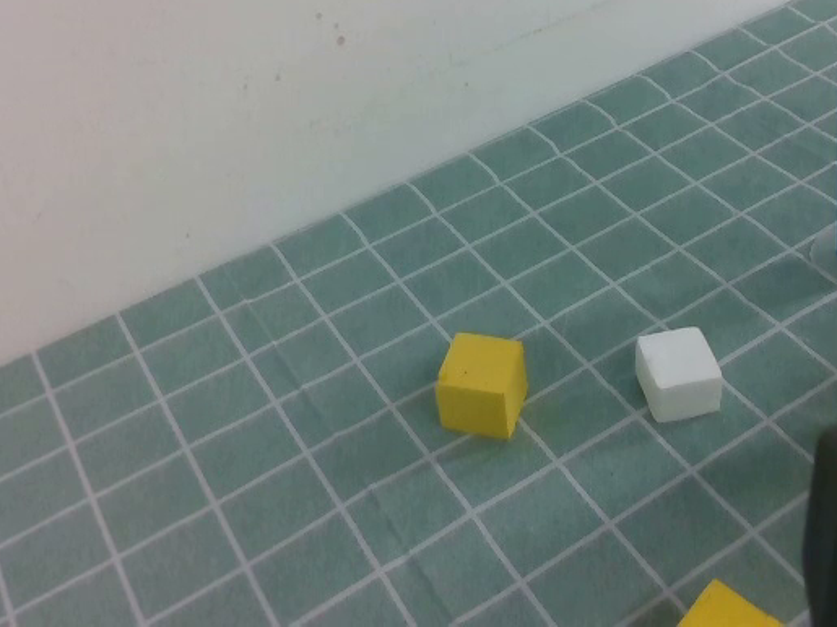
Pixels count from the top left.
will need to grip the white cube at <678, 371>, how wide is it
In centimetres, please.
3.9 cm
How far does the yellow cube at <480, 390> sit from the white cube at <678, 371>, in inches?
Roughly 3.8 in.
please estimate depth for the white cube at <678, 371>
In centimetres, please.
Close to 47.8 cm.
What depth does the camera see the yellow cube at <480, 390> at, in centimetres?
47.5 cm or so.
